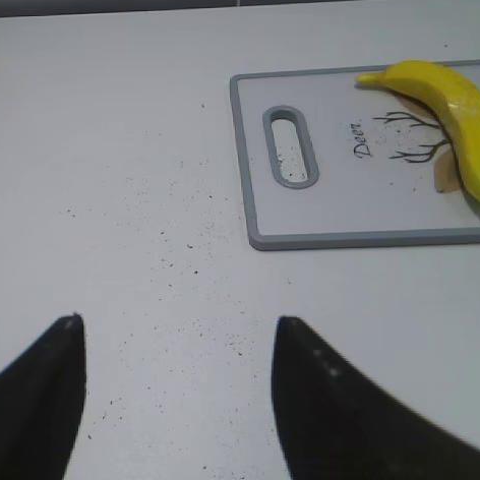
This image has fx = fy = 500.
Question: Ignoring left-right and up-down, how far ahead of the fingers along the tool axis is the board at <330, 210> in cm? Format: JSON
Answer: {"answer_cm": 29.1}

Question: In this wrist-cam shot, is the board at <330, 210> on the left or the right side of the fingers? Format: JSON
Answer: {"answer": "right"}

